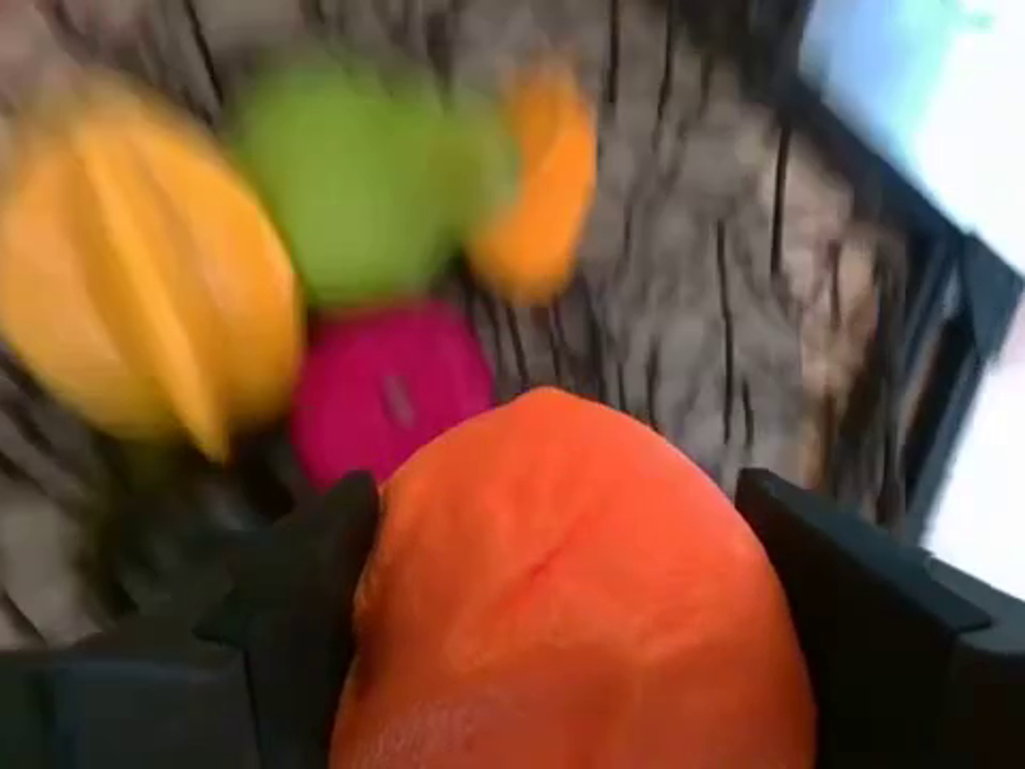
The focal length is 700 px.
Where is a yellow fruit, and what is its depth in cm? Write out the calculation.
Pixel: (142, 295)
Edge pixels: (31, 368), (251, 192)
Size in pixels = √((251 − 31)² + (368 − 192)²) = 282 px
Real size ≈ 7.5 cm
Distance = focal length × real size ÷ size in pixels = 700 × 7.5 ÷ 282 = 18.6 cm
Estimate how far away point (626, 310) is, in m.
0.30
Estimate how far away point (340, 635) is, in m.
0.07
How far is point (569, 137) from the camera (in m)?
0.23
